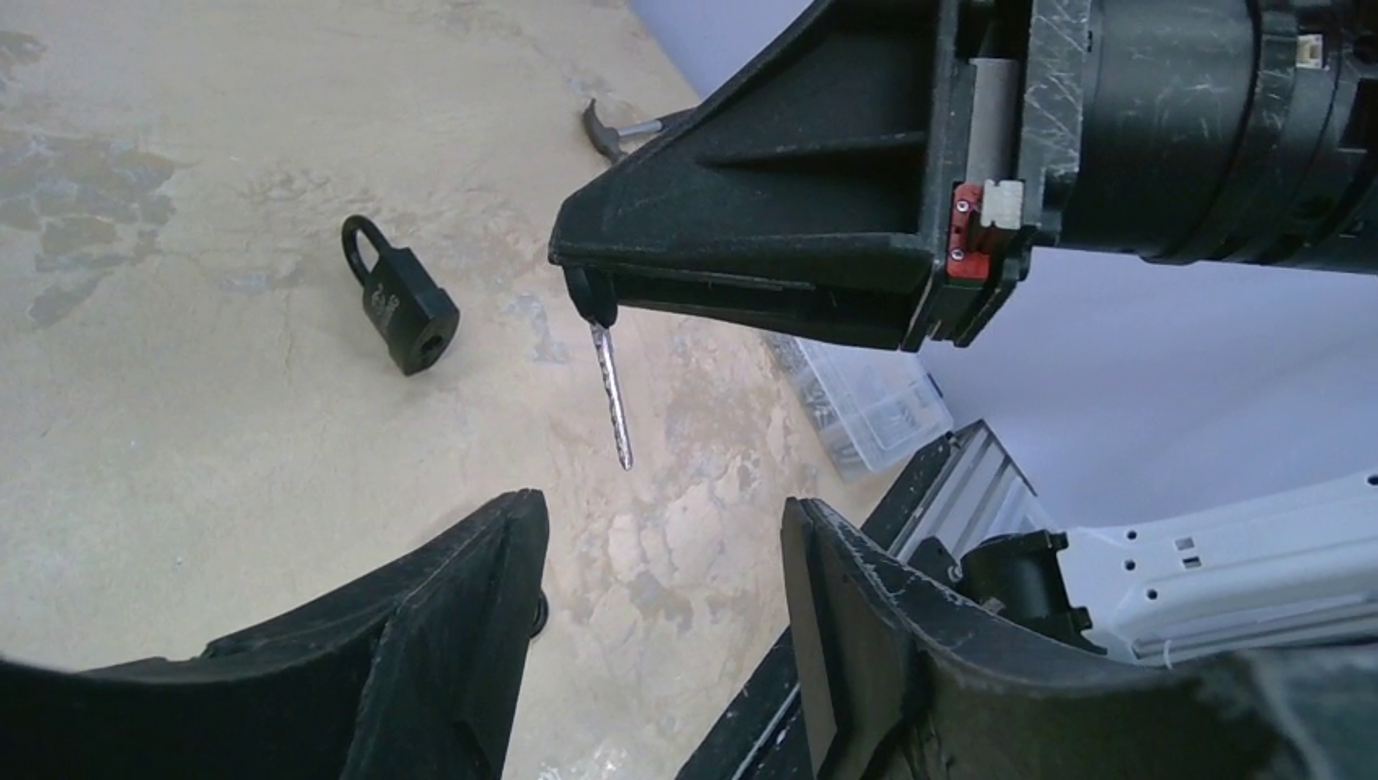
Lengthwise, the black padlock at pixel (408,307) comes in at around 90 mm.
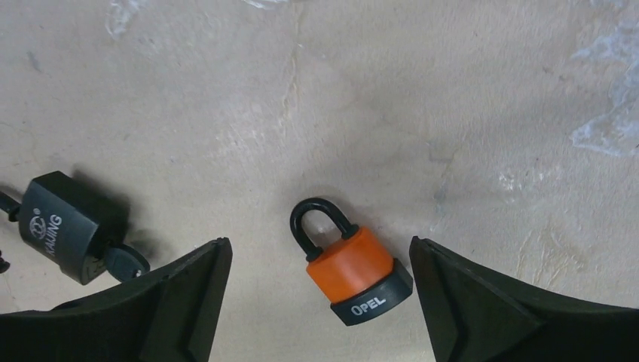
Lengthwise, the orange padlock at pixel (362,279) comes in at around 72 mm.
